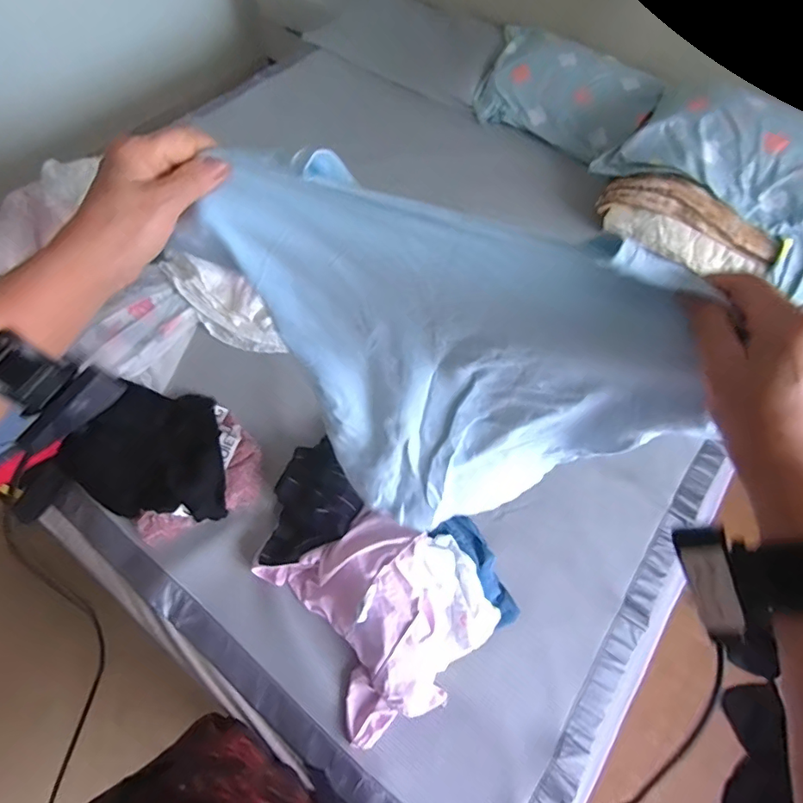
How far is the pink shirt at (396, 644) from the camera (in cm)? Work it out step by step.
Edges: (346, 533), (444, 704)
Physical span ≈ 32.9 cm
Span in pixels = sqrt((444 - 346)^2 + (704 - 533)^2) = 197 px
Focal length ≈ 490 px
Distance from the camera = focal length * physical span / span in pixels = 490 * 32.9 / 197 = 81.8 cm
